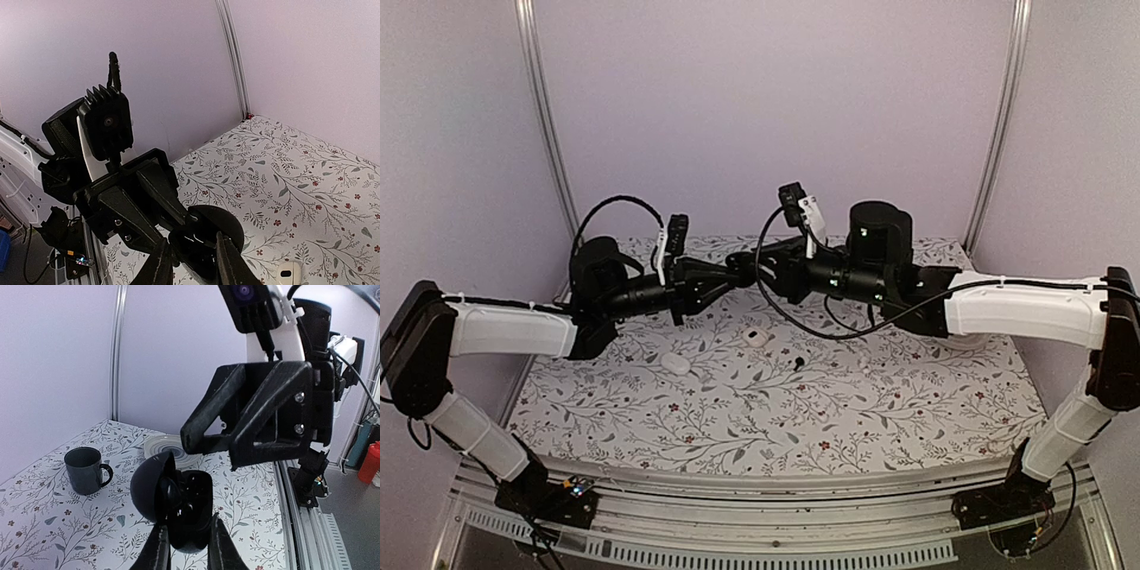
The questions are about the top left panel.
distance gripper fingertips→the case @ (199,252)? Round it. Distance from the claw tips to the case @ (199,252) is estimated at 2 cm.
